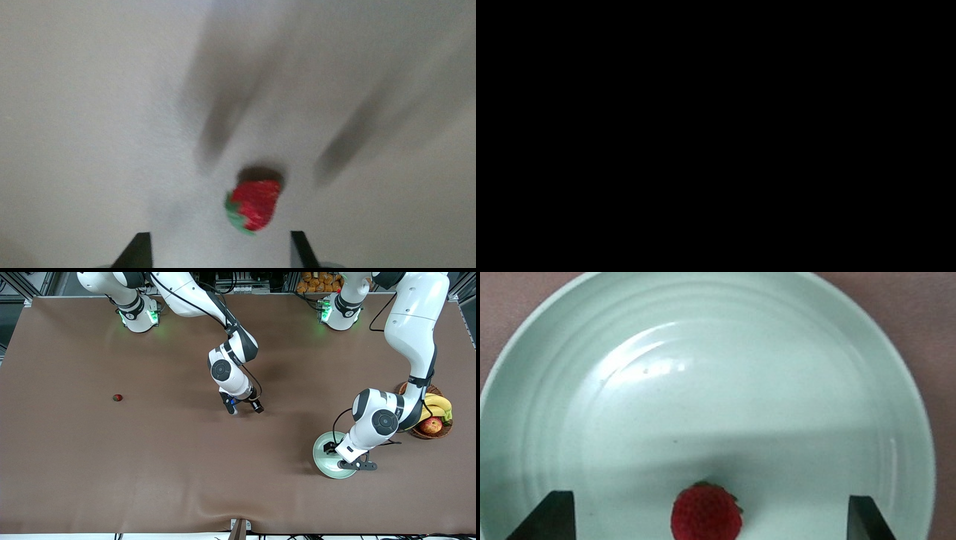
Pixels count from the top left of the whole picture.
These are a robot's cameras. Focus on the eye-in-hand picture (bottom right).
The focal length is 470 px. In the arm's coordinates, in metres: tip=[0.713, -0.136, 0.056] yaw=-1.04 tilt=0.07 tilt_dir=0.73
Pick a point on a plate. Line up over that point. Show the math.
Plate: at (714, 352)
Going straight down, the gripper lands at: (718, 484)
Offset right in the picture: about -0.002 m
Offset up in the picture: about 0.058 m
Picture right, in the arm's axes = (cos(yaw), sin(yaw)) = (cos(-1.04), sin(-1.04)) = (0.506, -0.862)
Picture up, in the arm's axes = (-sin(yaw), cos(yaw)) = (0.862, 0.506)
Move = offset right * picture right + offset up * picture up = -0.002 * (0.506, -0.862) + 0.058 * (0.862, 0.506) = (0.049, 0.031) m
New position = tip + move = (0.713, -0.136) + (0.049, 0.031) = (0.762, -0.105) m
Length of the move = sqrt(0.049^2 + 0.031^2) = 0.058 m
Lined up to begin with (within 0.02 m)? 0.058 >= 0.02, so no
